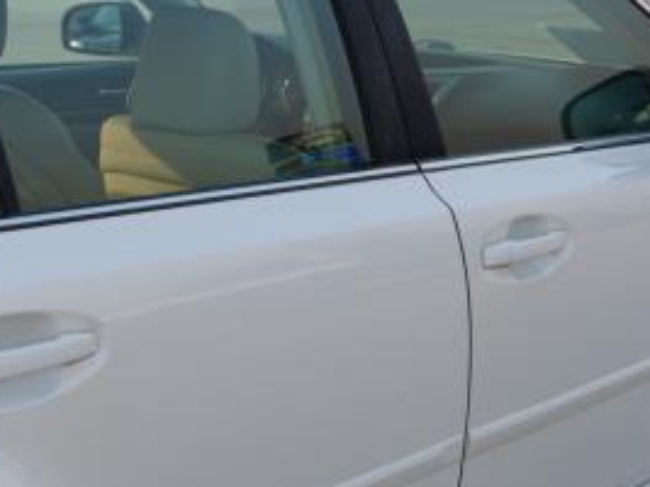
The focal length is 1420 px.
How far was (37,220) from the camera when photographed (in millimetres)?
1864

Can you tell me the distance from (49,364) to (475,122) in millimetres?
1118

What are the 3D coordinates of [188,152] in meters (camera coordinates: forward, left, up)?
(2.17, 0.21, 0.14)

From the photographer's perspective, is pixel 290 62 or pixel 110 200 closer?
pixel 110 200

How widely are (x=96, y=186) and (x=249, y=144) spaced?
1.07 feet

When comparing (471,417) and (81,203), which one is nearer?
(81,203)

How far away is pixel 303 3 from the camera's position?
2381 mm

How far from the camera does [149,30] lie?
2.33 meters

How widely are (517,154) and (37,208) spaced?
1.05 m

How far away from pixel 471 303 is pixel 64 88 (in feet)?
2.47

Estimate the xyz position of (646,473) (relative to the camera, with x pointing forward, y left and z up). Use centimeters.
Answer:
(305, -68, -49)

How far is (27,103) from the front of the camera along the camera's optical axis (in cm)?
203

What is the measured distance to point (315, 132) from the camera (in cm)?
234

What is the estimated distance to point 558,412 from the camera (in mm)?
2655

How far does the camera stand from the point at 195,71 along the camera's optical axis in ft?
7.40

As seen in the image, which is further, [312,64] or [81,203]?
[312,64]

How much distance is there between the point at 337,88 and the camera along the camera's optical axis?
7.83 ft

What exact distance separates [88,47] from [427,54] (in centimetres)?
61

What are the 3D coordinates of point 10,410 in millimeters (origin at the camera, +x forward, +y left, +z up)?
(1715, 386, -204)

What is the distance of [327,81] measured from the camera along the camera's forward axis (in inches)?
93.9

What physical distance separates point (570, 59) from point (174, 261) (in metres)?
1.34
